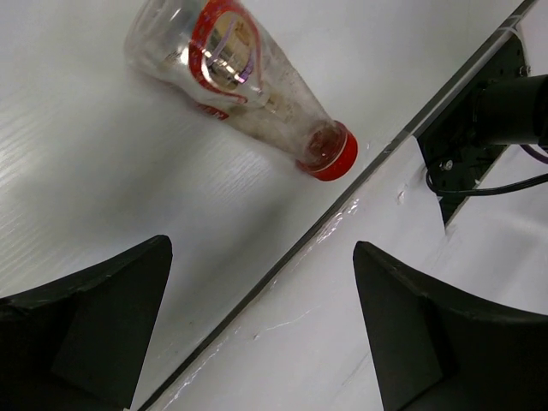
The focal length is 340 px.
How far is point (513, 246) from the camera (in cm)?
46.7
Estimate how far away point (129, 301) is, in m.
0.109
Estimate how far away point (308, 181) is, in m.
0.256
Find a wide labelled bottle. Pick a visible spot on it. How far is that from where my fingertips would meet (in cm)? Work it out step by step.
Where the fingertips would meet: at (260, 246), depth: about 14.9 cm
Wide labelled bottle: at (206, 47), depth: about 13.9 cm
Forward = object depth - fingertip depth = 13.9 - 14.9 = -1.0 cm
Right of the fingertips: about -2.2 cm
Down from the fingertips: about -8.4 cm
Total distance = sqrt(forward^2 + right^2 + down^2) = sqrt((-1.0)^2 + (-2.2)^2 + (-8.4)^2) = 8.7 cm
